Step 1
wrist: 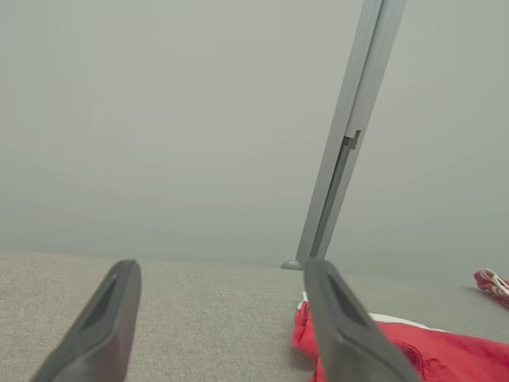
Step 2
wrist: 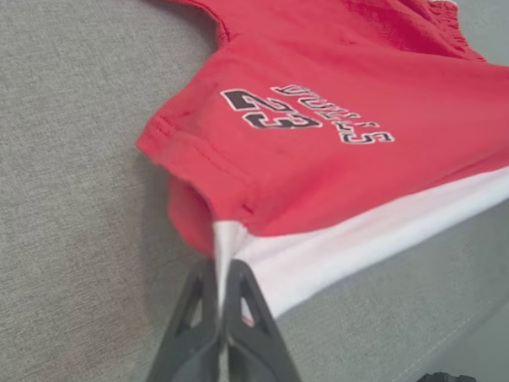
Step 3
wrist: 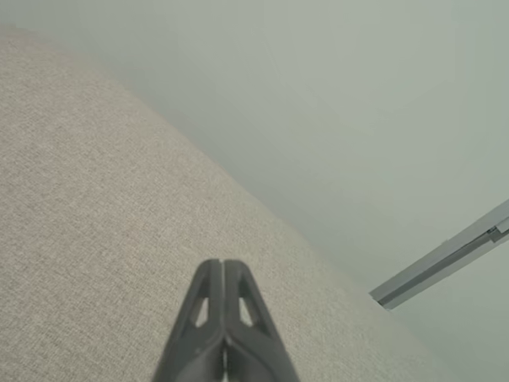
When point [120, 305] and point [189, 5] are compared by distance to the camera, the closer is point [120, 305].
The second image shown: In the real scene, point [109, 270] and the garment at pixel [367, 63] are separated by 195 millimetres, point to point.
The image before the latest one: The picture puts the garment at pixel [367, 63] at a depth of 267 millimetres.
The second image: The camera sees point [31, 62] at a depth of 217 millimetres.
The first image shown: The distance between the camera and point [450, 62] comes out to 751 millimetres.
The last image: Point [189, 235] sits 308 millimetres from the camera.
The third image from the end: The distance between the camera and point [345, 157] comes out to 772 millimetres.
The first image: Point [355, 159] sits 778 millimetres from the camera.
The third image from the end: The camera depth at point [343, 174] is 781 millimetres.
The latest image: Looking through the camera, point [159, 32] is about 680 millimetres away.
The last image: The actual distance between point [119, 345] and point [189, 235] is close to 119 millimetres.
